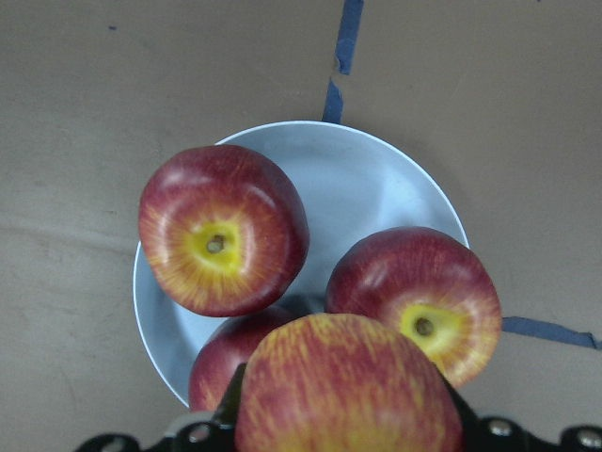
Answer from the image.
Estimate the distance between the camera and the plate located at (372, 178). [centimetres] Digits only.

23.3

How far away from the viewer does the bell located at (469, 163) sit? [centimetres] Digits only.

not in frame

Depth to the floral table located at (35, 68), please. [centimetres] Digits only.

no floral table visible

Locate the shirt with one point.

no shirt in view

Looking at this photo, what's the depth of the apple located at (348, 392)? [centimetres] Digits only.

10.3

